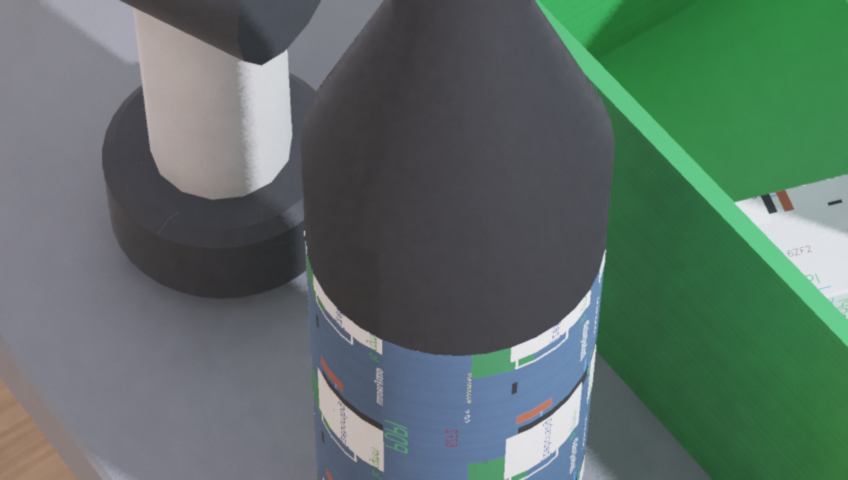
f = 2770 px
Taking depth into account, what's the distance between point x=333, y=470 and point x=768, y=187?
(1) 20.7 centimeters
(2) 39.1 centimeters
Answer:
1
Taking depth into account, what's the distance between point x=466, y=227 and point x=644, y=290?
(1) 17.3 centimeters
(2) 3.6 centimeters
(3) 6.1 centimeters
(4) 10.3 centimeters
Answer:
1
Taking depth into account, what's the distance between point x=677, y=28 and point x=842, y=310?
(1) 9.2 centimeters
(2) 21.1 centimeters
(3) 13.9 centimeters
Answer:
3
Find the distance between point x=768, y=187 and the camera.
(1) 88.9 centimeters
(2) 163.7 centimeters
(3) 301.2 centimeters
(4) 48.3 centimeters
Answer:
1
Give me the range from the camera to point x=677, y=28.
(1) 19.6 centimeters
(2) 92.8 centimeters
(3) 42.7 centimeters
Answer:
2
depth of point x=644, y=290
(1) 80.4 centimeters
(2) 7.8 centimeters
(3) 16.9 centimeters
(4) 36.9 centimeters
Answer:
1
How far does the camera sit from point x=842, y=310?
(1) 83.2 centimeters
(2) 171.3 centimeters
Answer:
1
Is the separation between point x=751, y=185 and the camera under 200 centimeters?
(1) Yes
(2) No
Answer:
1
